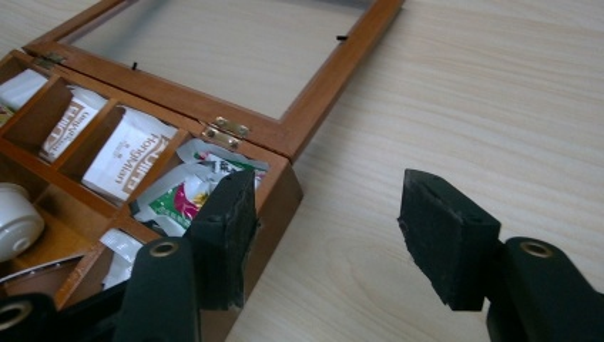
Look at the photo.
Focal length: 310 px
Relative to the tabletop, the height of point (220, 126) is 5.2 cm.
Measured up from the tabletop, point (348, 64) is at 3.5 cm.
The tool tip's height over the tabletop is 8.6 cm.
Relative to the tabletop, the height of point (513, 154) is 0.0 cm.
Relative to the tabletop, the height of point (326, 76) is 3.8 cm.
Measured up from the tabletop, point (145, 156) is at 4.1 cm.
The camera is 19.0 cm above the tabletop.
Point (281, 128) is 4.8 cm above the tabletop.
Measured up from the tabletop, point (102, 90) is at 5.2 cm.
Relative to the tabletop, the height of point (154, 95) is 5.0 cm.
